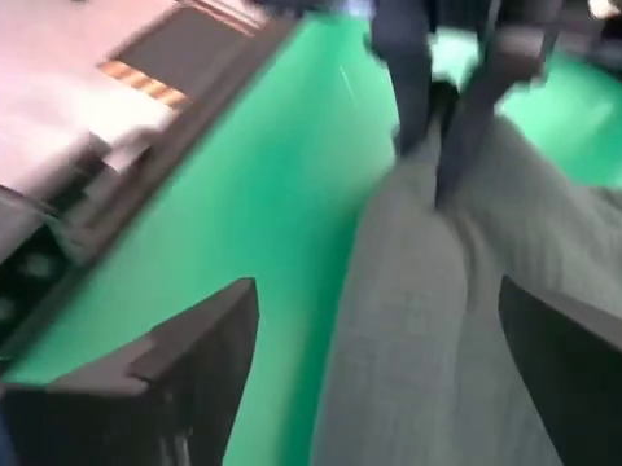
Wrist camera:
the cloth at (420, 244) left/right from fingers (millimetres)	right: 27
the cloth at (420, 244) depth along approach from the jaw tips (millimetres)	78
